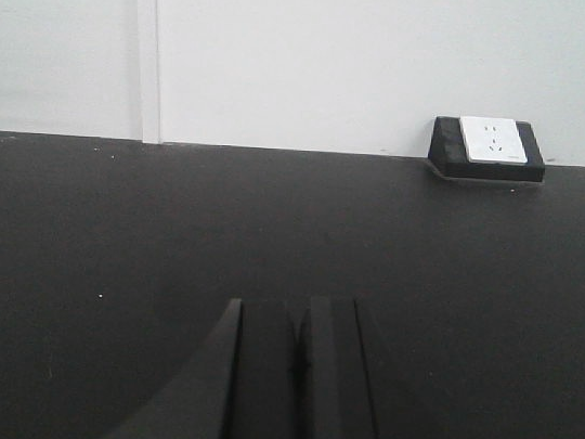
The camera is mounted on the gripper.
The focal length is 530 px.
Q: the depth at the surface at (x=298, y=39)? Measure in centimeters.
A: Approximately 74.2 centimeters.
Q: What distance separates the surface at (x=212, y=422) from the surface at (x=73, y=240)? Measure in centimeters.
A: Approximately 47.1 centimeters.
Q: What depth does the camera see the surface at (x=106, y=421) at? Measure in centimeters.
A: Approximately 31.7 centimeters.
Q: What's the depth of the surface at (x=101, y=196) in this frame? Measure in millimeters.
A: Approximately 600 millimeters.
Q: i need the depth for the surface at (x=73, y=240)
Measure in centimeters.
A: Approximately 50.6 centimeters.
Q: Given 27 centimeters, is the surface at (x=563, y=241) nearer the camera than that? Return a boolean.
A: False
